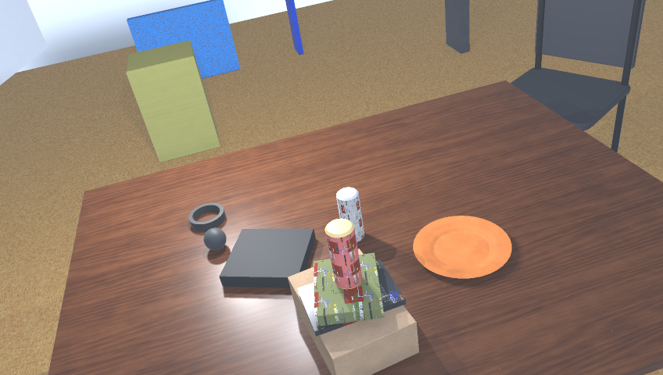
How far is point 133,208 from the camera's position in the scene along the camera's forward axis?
162.0 cm

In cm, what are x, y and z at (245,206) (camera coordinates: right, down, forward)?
(-24.2, 5.4, 154.4)

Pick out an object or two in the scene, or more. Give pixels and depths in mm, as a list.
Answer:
- plate (462, 247): 1267 mm
- ball (215, 239): 1364 mm
- box (267, 257): 1295 mm

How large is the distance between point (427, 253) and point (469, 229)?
0.133 m

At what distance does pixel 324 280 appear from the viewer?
42.03 inches

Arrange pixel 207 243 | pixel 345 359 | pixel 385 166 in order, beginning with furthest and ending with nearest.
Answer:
pixel 385 166 > pixel 207 243 > pixel 345 359

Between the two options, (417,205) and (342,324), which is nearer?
(342,324)

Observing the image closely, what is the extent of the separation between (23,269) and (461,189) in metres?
2.151

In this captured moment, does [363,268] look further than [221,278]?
No

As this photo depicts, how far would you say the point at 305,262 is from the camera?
128.3 cm

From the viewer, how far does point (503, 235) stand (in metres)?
1.265

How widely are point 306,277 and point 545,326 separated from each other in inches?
18.69

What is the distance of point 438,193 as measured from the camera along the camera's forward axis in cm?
146.1

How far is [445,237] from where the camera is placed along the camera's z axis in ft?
4.282

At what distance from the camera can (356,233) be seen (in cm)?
132.4

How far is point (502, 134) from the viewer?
166.1 cm

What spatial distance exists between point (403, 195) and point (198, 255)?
1.824 ft

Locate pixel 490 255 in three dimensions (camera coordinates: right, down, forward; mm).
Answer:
(354, 152, 1227)
